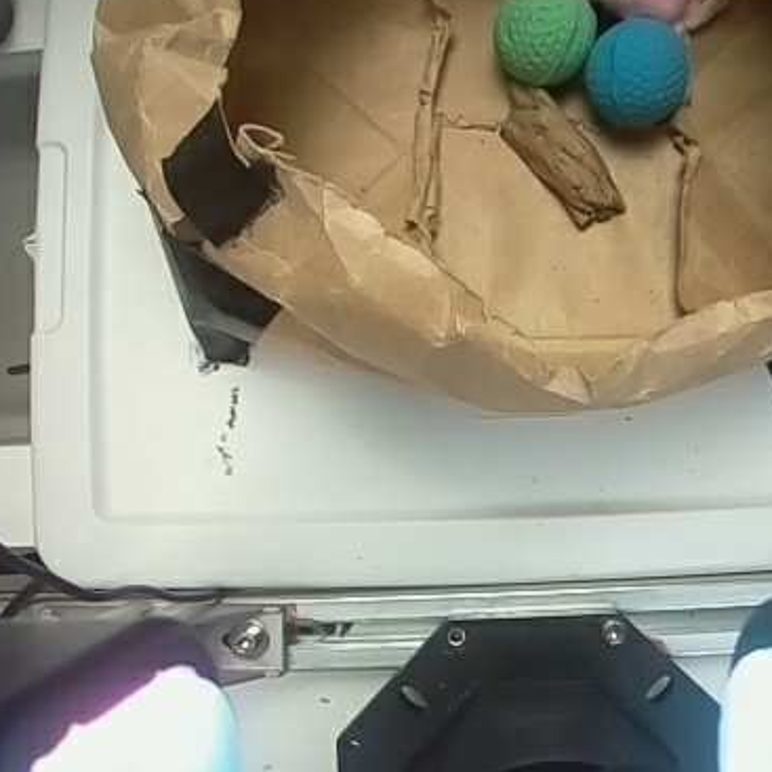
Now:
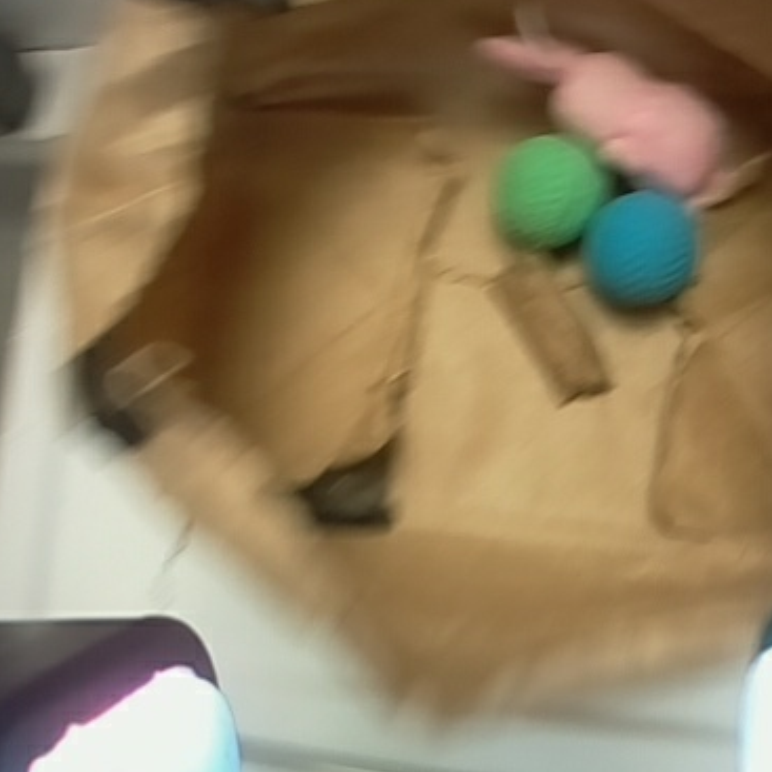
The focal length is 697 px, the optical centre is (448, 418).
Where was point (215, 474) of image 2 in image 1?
[342, 222]
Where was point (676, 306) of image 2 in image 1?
[674, 125]
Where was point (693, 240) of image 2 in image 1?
[686, 56]
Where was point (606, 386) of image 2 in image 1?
[621, 206]
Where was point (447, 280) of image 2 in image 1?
[458, 128]
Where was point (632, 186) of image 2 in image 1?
[622, 15]
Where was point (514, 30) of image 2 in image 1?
out of view
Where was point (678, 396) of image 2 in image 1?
[686, 206]
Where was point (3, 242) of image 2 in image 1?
[3, 151]
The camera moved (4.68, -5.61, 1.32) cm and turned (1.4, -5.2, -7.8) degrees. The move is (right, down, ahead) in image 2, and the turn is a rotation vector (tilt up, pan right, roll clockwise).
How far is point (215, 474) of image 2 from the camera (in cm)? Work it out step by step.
Match in image 1: (342, 222)
Lens distortion: small
Without the rotation = (342, 222) rotated by (-1.4, 5.2, 7.8) degrees = (432, 234)
Disparity in y = 234 - 474 = -240 px
Pixels from centre = 234 - 418 = -184 px
Depth = (focal length · move down - pixels from centre · move ahead) / disparity = (697 · (-5.61) - (-184) · 1.32) / (-240) = (-3910.17 - (-242.88)) / (-240) = -3667.29 / (-240) = 15.3 cm
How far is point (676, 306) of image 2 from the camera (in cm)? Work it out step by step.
Match in image 1: (674, 125)
Lens distortion: small
Without the rotation = (674, 125) rotated by (-1.4, 5.2, 7.8) degrees = (782, 173)
Disparity in y = 173 - 306 = -133 px
Pixels from centre = 173 - 418 = -245 px
Depth = (focal length · move down - pixels from centre · move ahead) / disparity = (697 · (-5.61) - (-245) · 1.32) / (-133) = (-3910.17 - (-323.4)) / (-133) = -3586.77 / (-133) = 27.0 cm
